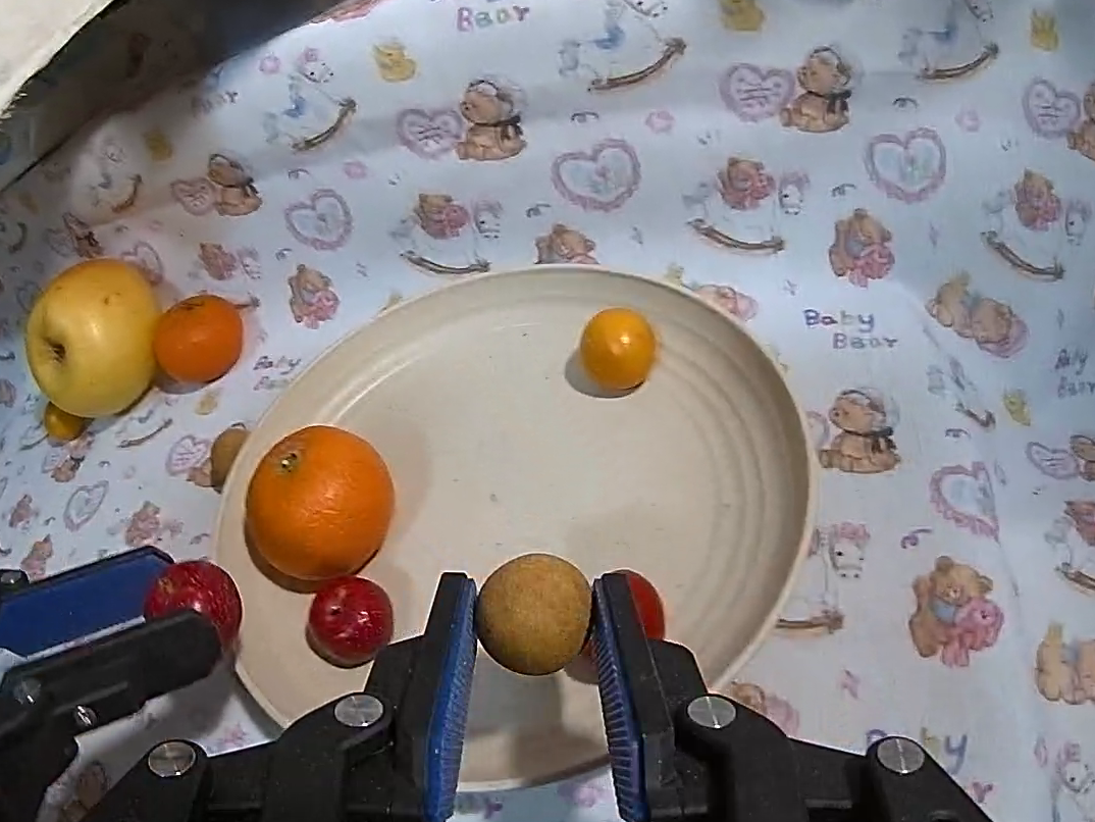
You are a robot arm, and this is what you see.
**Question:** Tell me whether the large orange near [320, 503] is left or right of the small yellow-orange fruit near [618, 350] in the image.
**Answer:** left

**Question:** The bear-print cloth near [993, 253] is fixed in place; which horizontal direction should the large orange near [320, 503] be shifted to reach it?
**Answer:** right

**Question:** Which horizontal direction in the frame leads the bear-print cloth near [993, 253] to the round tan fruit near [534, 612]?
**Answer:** left

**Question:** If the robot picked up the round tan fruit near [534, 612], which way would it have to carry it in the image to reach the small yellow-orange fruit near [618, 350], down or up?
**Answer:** up

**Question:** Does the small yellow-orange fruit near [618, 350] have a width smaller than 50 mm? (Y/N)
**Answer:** Y

